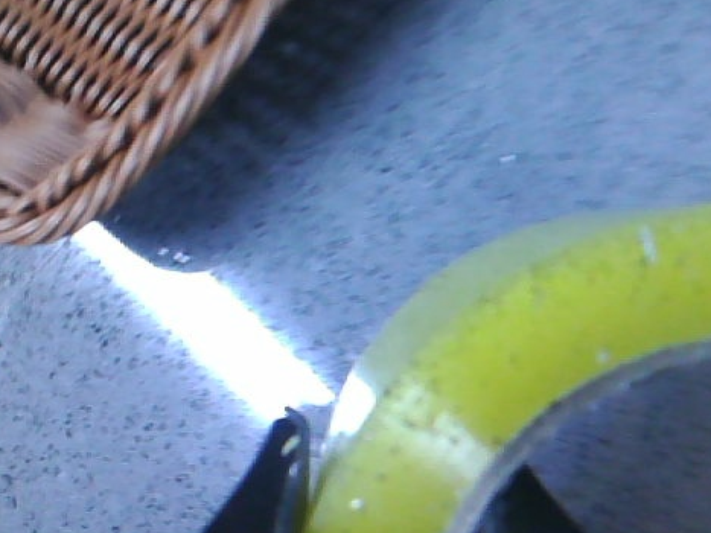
How far from the camera would you say point (160, 44) is?
[a] 53.6 cm
[b] 11.4 cm
[c] 24.7 cm
[d] 116.4 cm
Answer: [c]
Depth of point (656, 153) from the viewer?
[a] 8.3 cm
[b] 14.1 cm
[c] 23.9 cm
Answer: [c]
camera to point (238, 428) distance pls
[a] 24.5 cm
[b] 110.3 cm
[c] 52.0 cm
Answer: [a]
distance from camera to point (424, 396)?
[a] 7.2 cm
[b] 15.4 cm
Answer: [a]
Kindly provide the distance between point (238, 428) and point (424, 396).
[a] 35.7 cm
[b] 18.4 cm
[c] 4.9 cm
[d] 9.5 cm
Answer: [b]
Point (242, 218) is less than 10 cm from camera, true?
[a] Yes
[b] No
Answer: [b]
Looking at this photo, what's the depth of point (329, 134)?
[a] 25.1 cm
[b] 48.2 cm
[c] 13.1 cm
[d] 92.7 cm
Answer: [a]
